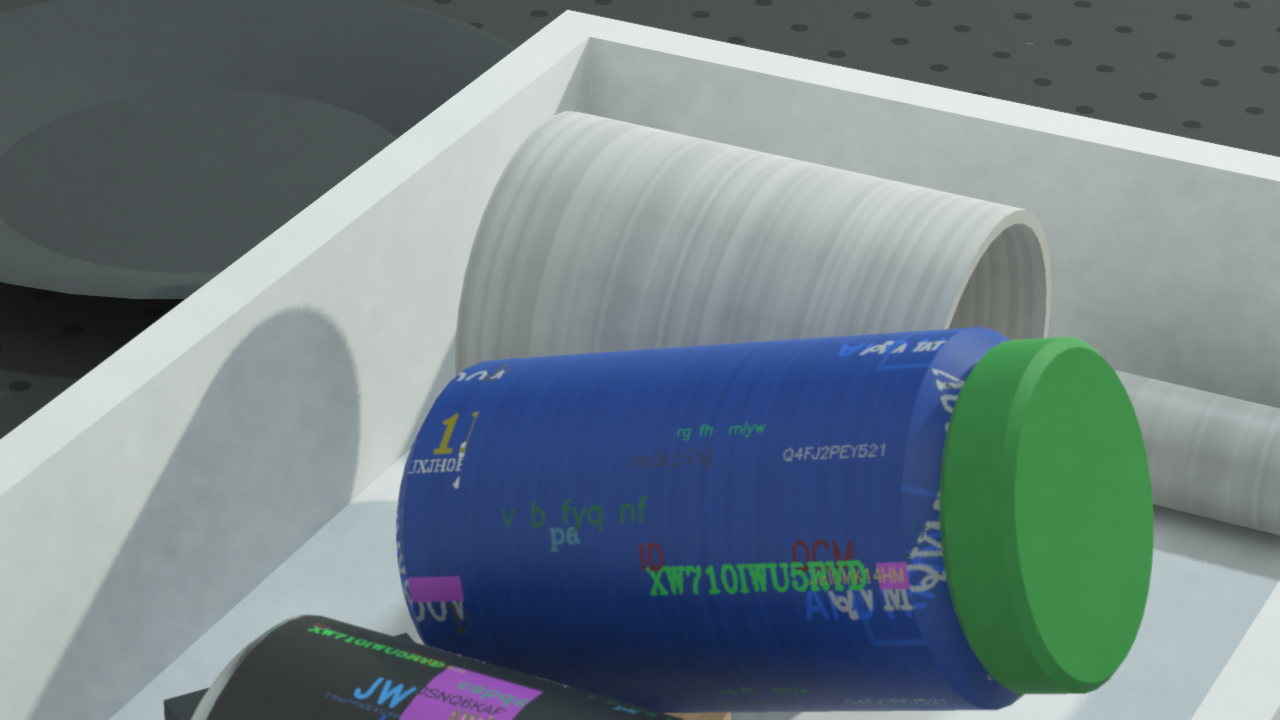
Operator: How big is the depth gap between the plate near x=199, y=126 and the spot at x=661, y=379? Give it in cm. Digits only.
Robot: 34.5
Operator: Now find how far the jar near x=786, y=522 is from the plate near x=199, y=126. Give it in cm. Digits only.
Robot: 41.7
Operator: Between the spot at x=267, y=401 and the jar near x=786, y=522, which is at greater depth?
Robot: spot at x=267, y=401
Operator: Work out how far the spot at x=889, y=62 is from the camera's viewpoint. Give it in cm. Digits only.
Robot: 110.2
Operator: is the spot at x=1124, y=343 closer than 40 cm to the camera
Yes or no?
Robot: No
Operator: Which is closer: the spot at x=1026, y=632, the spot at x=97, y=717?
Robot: spot at x=1026, y=632
